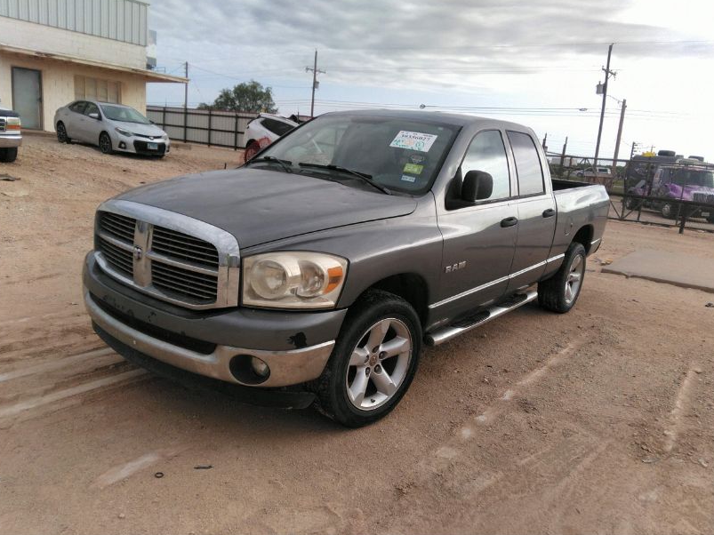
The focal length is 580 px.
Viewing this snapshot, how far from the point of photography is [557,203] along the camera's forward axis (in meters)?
5.27

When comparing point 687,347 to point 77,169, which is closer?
point 687,347

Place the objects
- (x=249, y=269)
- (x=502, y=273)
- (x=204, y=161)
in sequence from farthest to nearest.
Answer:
(x=204, y=161)
(x=502, y=273)
(x=249, y=269)

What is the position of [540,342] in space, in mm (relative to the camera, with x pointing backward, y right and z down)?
(-5267, 1667, 683)

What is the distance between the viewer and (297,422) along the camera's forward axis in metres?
3.47

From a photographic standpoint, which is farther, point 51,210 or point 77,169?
point 77,169

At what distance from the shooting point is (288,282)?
2.86m

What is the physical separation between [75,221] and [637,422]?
8039mm

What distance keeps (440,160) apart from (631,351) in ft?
8.91

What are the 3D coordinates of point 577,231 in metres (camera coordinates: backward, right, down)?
(-5.95, 2.27, -0.37)

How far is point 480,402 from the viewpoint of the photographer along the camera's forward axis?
3.95m

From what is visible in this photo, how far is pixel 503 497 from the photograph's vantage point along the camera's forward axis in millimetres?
2907

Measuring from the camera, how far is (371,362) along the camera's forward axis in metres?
3.37

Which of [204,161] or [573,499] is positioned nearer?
[573,499]

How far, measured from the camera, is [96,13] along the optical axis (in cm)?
2299

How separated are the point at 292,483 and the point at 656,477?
199 centimetres

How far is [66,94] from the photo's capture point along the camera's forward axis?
73.7 feet

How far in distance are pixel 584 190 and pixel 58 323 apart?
201 inches

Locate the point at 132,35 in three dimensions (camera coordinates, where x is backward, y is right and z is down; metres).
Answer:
(-24.23, -9.30, -9.65)

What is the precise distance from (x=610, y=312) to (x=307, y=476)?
4659 millimetres

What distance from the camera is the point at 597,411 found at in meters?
3.92

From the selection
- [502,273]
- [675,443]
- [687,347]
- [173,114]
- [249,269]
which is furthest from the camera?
[173,114]

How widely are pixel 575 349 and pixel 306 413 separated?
2.75 m
